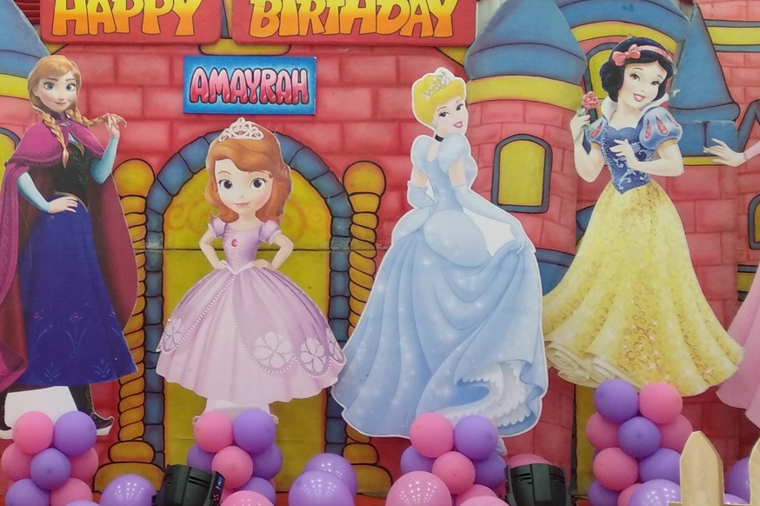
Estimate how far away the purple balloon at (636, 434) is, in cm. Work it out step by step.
Edges: (638, 415), (638, 459)
Physical span ≈ 16.4 cm
Apparent span = 459 - 415 = 44 px
Focal length ≈ 1130 px
Depth = focal length × physical span / apparent span = 1130 × 16.4 / 44 = 421.2 cm
